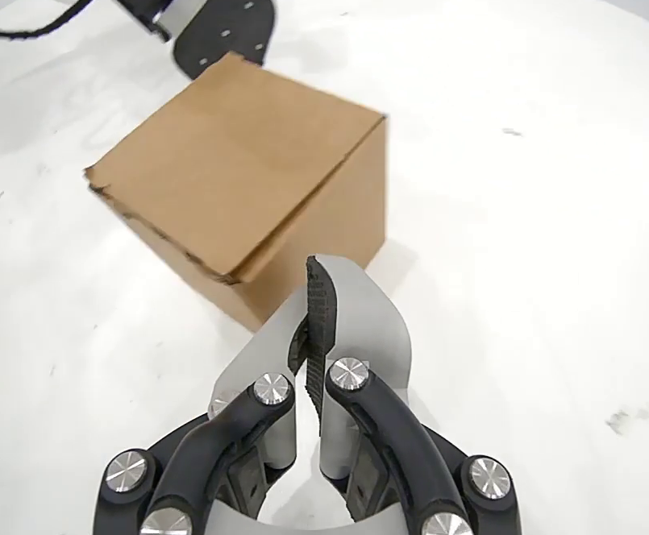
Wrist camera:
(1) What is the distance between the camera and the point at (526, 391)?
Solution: Its depth is about 15.8 cm.
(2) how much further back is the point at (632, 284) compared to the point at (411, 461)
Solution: The point at (632, 284) is farther by 10.4 cm.
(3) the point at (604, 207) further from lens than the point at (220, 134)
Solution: Yes.
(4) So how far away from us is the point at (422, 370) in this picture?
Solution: Around 17.0 cm.
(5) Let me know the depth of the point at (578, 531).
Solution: Around 13.2 cm.
